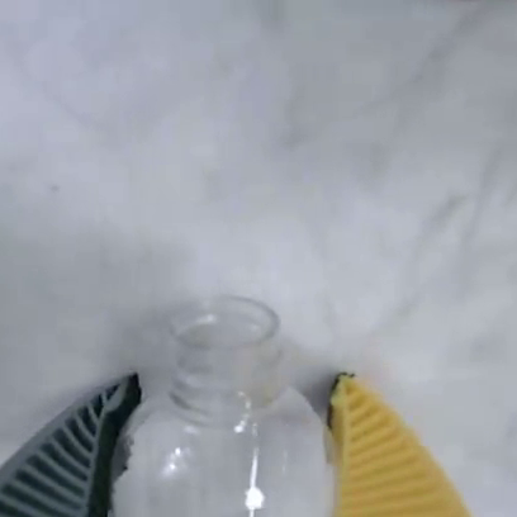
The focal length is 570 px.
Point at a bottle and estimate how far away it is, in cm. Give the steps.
Position in the image: (223, 472)
Edges: (115, 452), (332, 452)
Size in the image = 332 - 115 = 217 px
Physical size ≈ 4.1 cm
Depth = focal length · physical size / size in the image = 570 · 4.1 / 217 = 10.8 cm
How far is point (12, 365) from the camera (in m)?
0.130
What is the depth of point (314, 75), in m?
0.103
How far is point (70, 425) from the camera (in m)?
0.108
